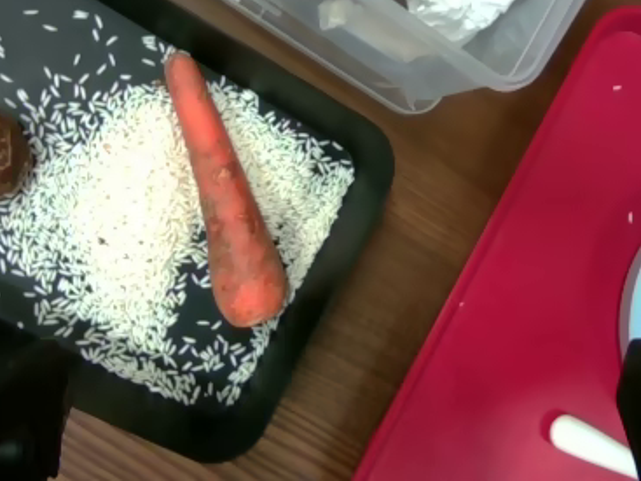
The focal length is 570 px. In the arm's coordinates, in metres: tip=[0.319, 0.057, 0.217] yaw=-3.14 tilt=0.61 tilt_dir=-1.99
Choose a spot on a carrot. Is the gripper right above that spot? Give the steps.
Carrot: at (245, 261)
Going straight down, the gripper lands at: (238, 270)
Offset right in the picture: about 0.003 m
Offset up in the picture: about 0.004 m
Picture right, in the arm's axes = (cos(yaw), sin(yaw)) = (cos(-3.14), sin(-3.14)) = (-1.000, -0.002)
Picture up, in the arm's axes = (-sin(yaw), cos(yaw)) = (0.002, -1.000)
Move = offset right * picture right + offset up * picture up = 0.003 * (-1.000, -0.002) + 0.004 * (0.002, -1.000) = (-0.003, -0.004) m
New position = tip + move = (0.319, 0.057) + (-0.003, -0.004) = (0.316, 0.053) m
Length of the move = sqrt((-0.003)^2 + (-0.004)^2) = 0.005 m
Lined up (within 0.02 m)? 0.005 < 0.02, so yes
